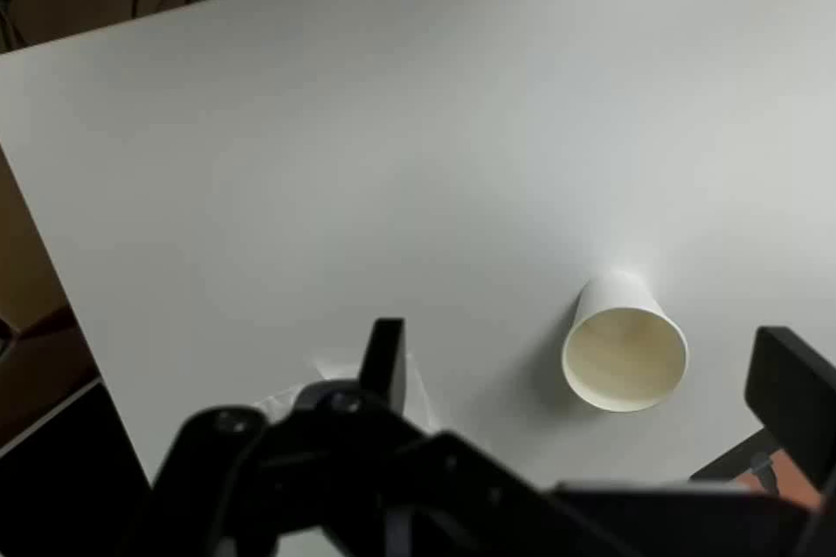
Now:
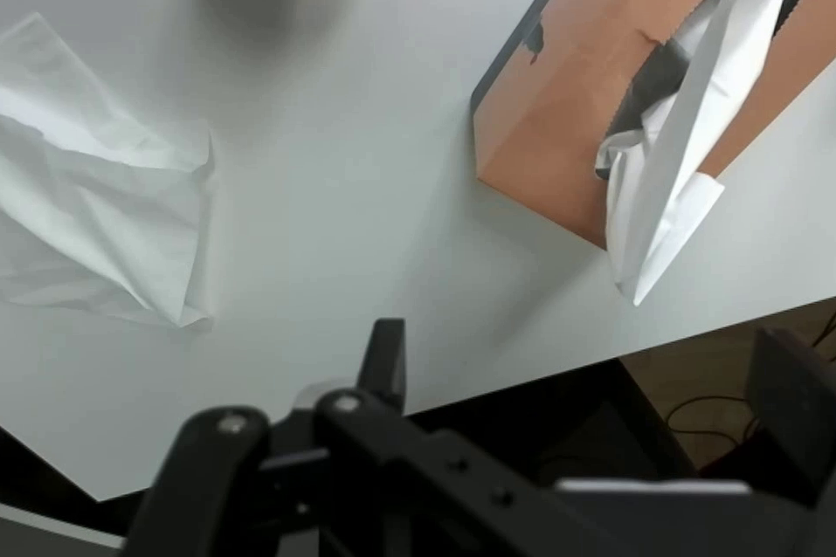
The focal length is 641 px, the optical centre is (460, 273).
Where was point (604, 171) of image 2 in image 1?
out of view
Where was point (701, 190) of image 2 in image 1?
out of view
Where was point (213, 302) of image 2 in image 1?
out of view
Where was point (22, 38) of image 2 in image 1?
hidden
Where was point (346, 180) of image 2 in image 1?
hidden
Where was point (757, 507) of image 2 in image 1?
on the gripper
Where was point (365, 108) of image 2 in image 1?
[608, 463]
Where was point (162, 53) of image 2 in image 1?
[481, 395]
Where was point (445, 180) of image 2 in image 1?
hidden
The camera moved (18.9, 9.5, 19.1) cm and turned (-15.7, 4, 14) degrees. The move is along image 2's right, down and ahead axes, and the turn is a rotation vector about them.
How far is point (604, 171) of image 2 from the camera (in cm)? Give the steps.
In image 1: out of view, so can't triangulate
Estimated depth ~ 35.5 cm
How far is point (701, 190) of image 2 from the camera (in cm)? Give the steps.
In image 1: out of view, so can't triangulate
Estimated depth ~ 29.3 cm
